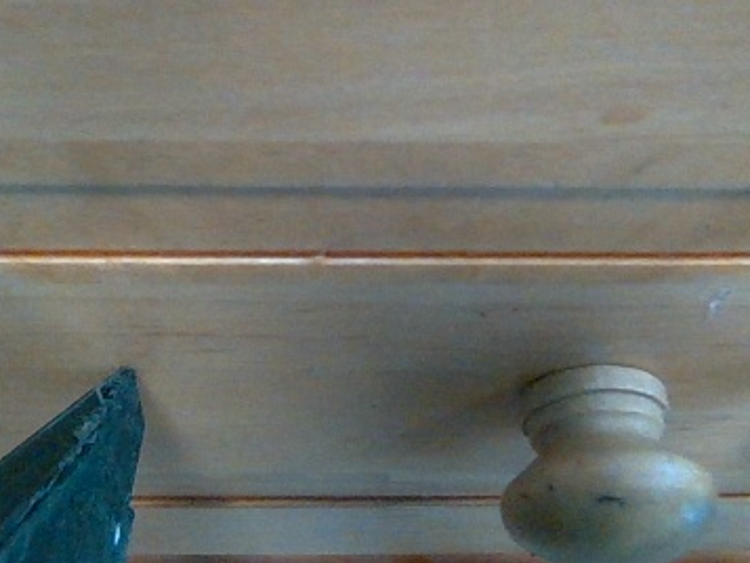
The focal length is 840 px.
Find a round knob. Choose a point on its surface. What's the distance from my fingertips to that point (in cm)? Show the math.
Where the fingertips would meet: at (466, 391), depth ≈ 10.0 cm
Round knob: at (606, 503), depth ≈ 9.1 cm
Ahead = object depth - fingertip depth = 9.1 - 10.0 = -0.9 cm
Right of the fingertips ≈ 1.4 cm
Down from the fingertips ≈ 1.0 cm
Straight-line distance = √(ahead² + right² + down²) = √((-0.9)² + 1.4² + 1.0²) = 1.9 cm
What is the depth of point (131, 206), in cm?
7.7
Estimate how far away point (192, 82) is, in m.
0.065
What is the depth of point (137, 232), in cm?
8.0
